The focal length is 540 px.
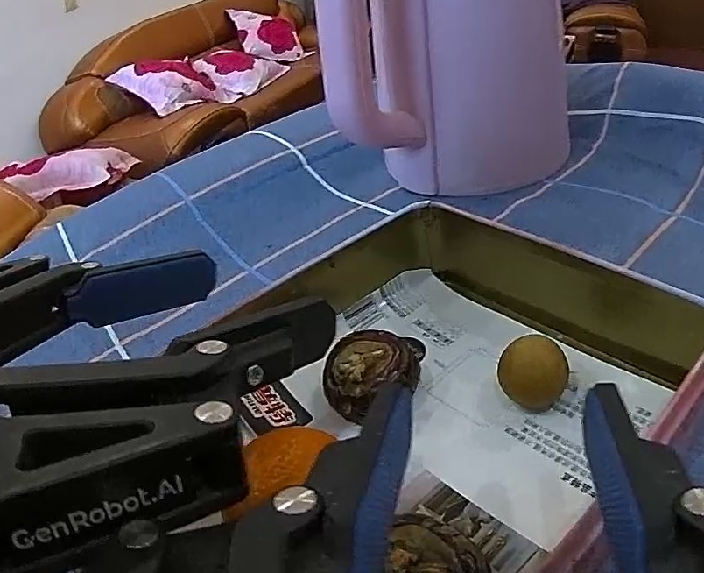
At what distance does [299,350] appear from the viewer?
148mm

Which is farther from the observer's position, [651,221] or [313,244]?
[313,244]

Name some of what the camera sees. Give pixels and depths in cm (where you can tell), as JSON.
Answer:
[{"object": "tin tray", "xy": [698, 348]}, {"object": "round brown fruit", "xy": [533, 371], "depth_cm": 17.9}]

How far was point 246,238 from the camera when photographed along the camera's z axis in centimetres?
34.4

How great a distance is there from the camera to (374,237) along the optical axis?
0.236m

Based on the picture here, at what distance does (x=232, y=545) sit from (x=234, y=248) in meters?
0.277

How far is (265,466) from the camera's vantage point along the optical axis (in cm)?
15.4

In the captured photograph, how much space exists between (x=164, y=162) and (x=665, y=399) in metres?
1.909

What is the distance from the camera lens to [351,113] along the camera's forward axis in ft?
0.936

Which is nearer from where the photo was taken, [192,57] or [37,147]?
[37,147]

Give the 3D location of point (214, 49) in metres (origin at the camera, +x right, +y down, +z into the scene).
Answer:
(-0.833, -1.276, 2.741)

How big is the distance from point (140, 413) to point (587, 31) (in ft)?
10.454

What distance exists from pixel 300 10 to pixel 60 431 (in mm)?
3985

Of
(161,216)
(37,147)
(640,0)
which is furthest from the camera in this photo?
(640,0)

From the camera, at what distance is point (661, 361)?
0.575 feet

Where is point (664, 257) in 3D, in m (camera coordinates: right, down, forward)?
(0.157, -0.014, 0.240)

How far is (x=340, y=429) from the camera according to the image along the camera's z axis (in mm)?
204

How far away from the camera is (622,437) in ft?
0.289
